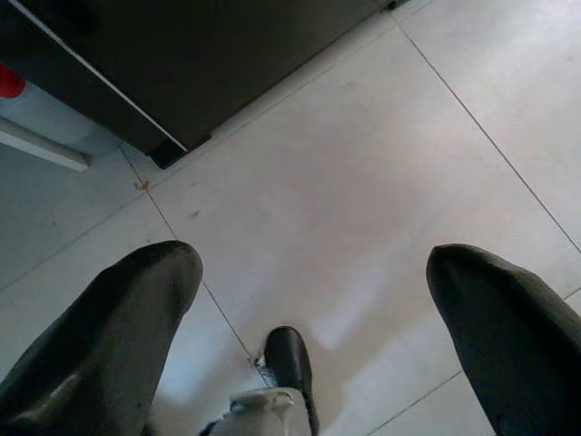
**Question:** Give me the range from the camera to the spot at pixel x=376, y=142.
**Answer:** approximately 685 mm

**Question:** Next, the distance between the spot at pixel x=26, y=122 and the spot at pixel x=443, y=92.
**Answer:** approximately 707 mm

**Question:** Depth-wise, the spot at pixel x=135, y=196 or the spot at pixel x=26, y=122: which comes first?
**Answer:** the spot at pixel x=26, y=122

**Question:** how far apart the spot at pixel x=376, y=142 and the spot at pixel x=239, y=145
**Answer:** approximately 259 mm

